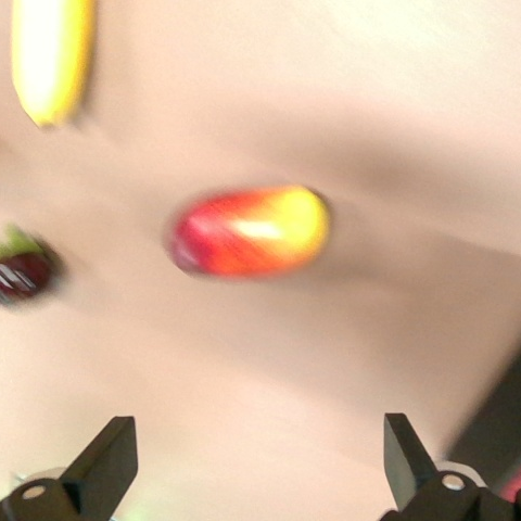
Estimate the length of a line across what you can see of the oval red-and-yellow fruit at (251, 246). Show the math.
Actual size: about 6.1 cm
Endpoints: (244, 191), (255, 276)
Apparent size = sqrt((255 - 244)^2 + (276 - 191)^2) = 86 px
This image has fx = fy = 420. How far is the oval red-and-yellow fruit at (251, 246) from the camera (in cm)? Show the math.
Distance from the camera = focal length * actual size / apparent size = 420 * 6.1 / 86 = 29.8 cm
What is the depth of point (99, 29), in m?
0.304
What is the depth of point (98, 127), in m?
0.338
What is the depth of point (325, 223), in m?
0.327
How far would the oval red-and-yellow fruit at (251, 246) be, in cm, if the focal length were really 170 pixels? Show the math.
Distance from the camera = focal length * actual size / apparent size = 170 * 6.1 / 86 = 12.1 cm
